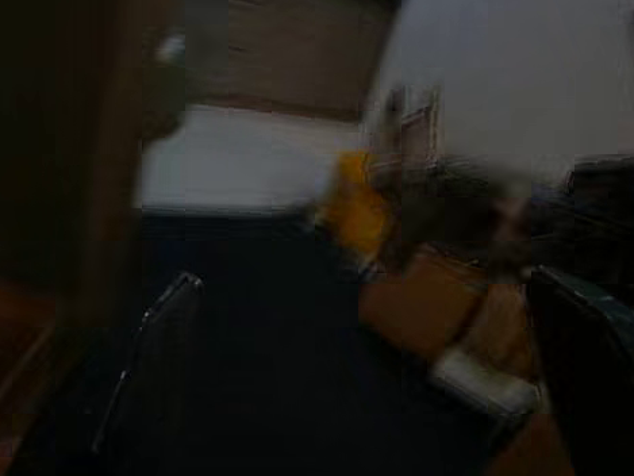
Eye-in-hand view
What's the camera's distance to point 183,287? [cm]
9.7

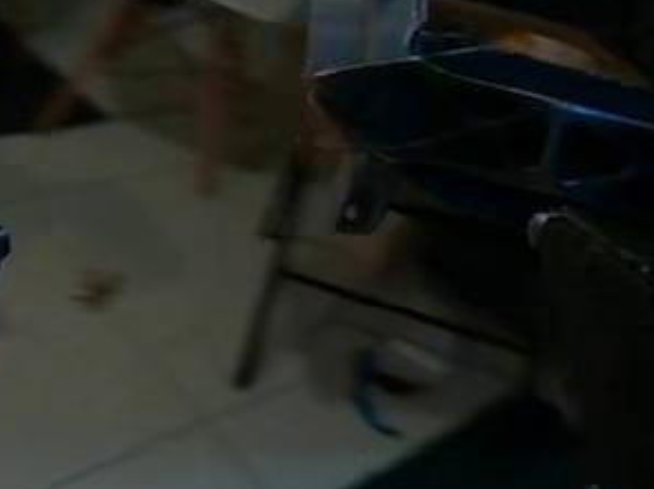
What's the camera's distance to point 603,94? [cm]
13.5

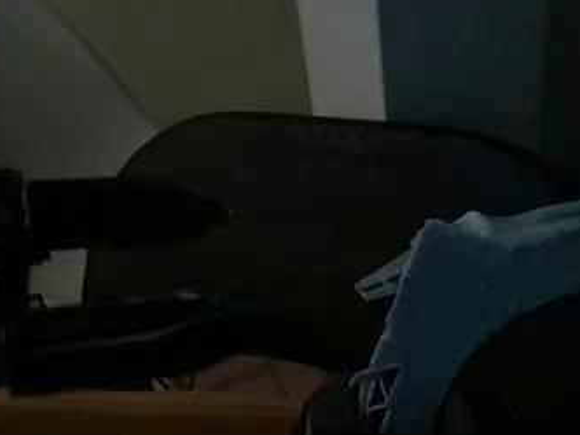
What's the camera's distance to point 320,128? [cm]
48.6

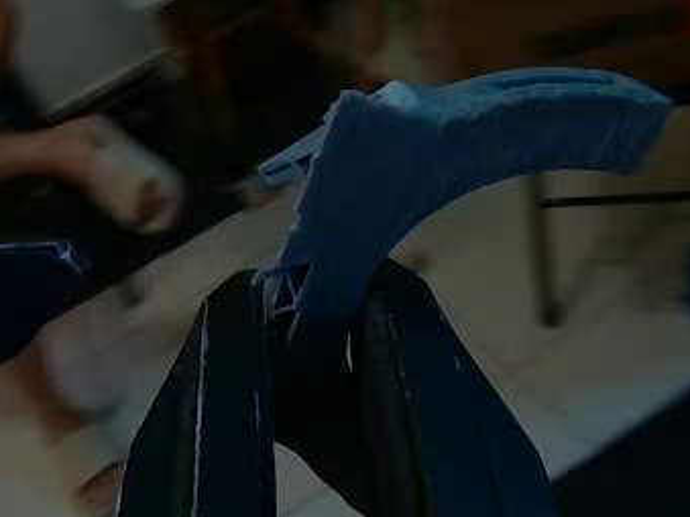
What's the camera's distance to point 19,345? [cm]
19.5

